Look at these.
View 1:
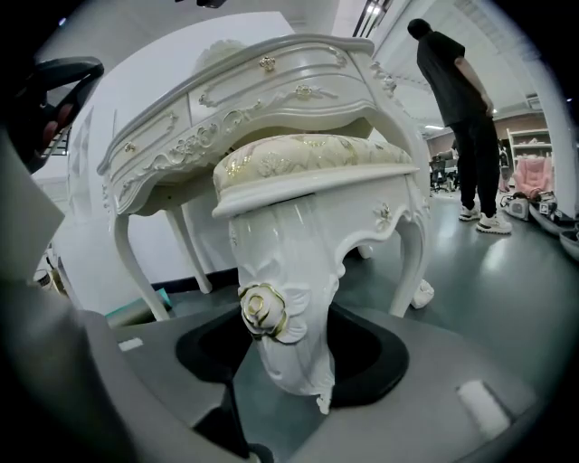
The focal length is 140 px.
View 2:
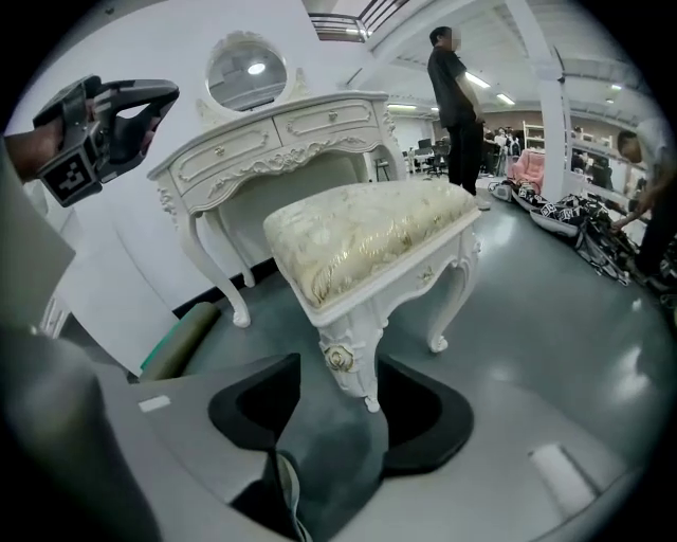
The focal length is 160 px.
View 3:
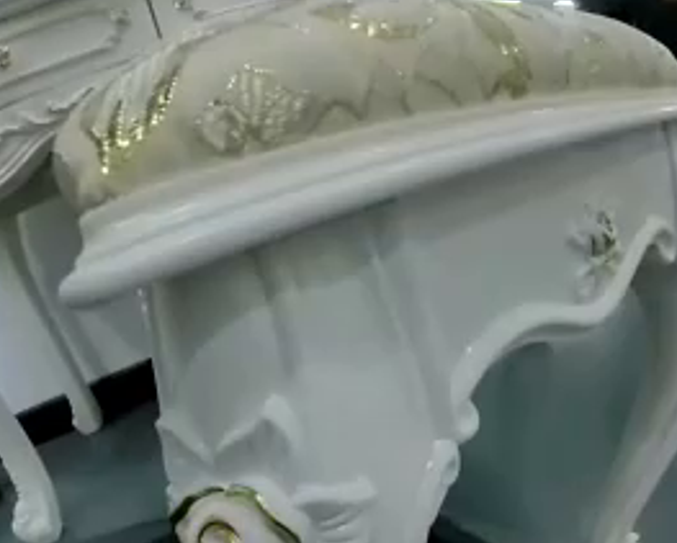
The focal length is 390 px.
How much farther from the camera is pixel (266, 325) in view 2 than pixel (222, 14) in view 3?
22.2cm.
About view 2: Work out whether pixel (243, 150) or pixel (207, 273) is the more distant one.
Pixel (207, 273).
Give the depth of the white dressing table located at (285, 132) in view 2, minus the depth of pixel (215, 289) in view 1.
-31.3cm.
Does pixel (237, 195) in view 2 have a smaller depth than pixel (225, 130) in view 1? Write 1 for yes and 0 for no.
0
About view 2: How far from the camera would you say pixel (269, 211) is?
Around 88.0cm.
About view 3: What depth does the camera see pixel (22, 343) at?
Around 72.9cm.
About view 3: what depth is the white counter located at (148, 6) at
Around 42.7cm.
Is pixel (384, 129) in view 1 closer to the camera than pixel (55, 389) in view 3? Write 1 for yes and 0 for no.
1
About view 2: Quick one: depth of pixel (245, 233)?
Around 89.3cm.
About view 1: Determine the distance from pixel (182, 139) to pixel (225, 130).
Around 11.2cm.
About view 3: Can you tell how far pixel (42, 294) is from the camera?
Around 76.0cm.
